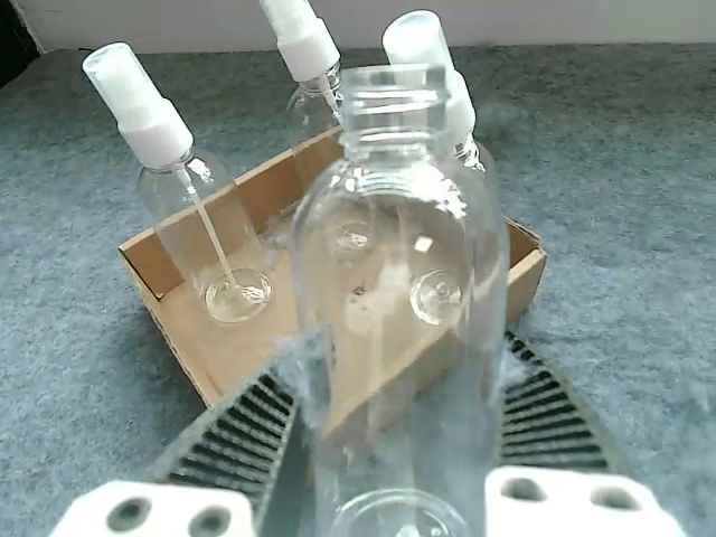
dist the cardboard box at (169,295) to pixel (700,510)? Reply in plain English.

Around 268 mm, point to point.

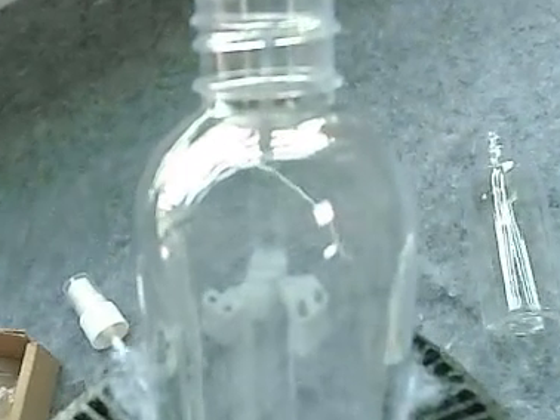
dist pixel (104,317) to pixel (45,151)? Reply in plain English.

Around 136 mm, point to point.

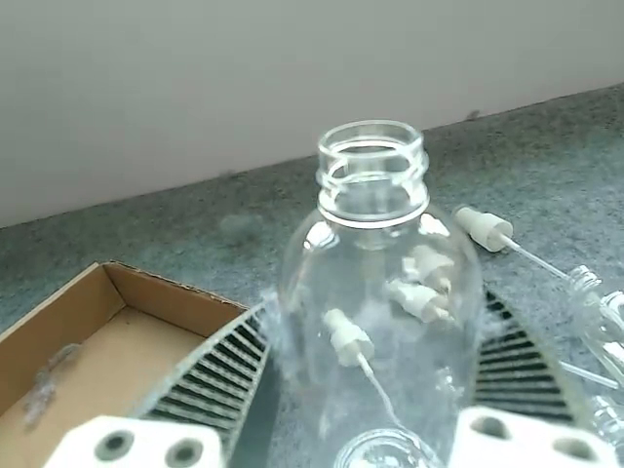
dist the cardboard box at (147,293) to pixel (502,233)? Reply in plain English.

Around 242 mm, point to point.

